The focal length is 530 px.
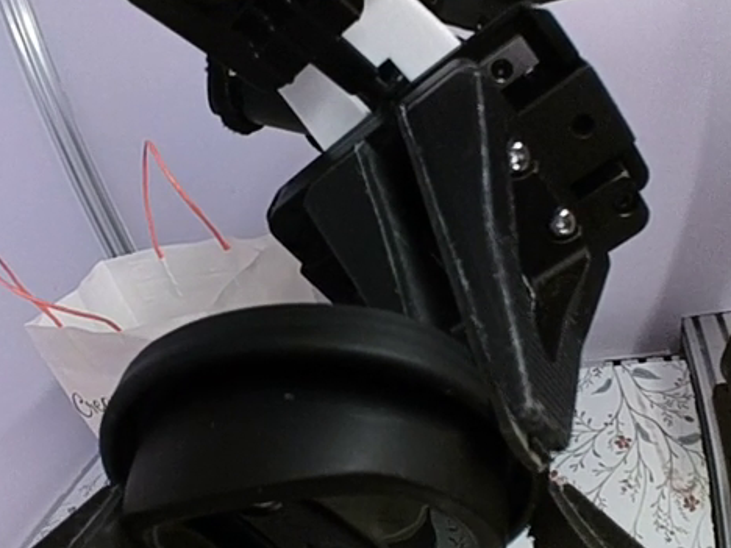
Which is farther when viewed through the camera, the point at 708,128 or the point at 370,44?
the point at 708,128

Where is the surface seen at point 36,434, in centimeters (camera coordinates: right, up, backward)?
(-42.2, -21.5, -57.9)

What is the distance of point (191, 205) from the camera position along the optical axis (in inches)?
25.05

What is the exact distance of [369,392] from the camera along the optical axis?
2.81 inches

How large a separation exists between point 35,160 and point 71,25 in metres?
0.188

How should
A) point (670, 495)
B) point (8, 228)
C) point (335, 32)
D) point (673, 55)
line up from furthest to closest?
point (8, 228), point (673, 55), point (670, 495), point (335, 32)

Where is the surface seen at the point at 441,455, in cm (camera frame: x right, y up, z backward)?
(1.1, -2.5, -7.0)

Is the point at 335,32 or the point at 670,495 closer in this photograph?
the point at 335,32

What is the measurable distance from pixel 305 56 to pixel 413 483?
0.306 ft

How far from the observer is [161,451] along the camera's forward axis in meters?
0.071

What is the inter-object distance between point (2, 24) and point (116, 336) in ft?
1.816

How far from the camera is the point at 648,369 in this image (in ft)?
1.643

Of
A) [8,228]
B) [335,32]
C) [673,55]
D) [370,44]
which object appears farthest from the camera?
[8,228]

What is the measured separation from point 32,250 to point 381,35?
64.9 cm

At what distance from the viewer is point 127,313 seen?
0.473 m

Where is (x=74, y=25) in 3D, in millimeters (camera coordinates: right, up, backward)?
(-376, 321, -566)

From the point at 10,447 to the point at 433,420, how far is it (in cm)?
67.8

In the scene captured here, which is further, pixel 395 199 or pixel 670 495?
pixel 670 495

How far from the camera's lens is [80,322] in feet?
1.358

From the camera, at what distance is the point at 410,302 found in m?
0.095

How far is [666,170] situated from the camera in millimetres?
467

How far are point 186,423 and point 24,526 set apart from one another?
0.682 metres

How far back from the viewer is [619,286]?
550mm
